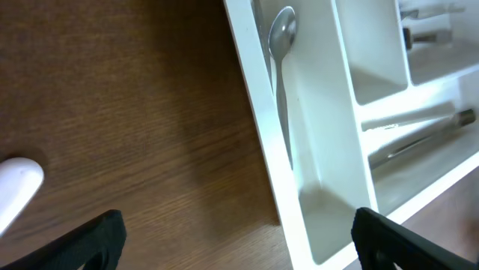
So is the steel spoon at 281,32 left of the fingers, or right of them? Right.
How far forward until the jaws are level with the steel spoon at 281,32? ~15.1 centimetres.
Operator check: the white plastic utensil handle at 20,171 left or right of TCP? Left.
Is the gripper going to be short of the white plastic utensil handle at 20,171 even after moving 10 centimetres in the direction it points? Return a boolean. False
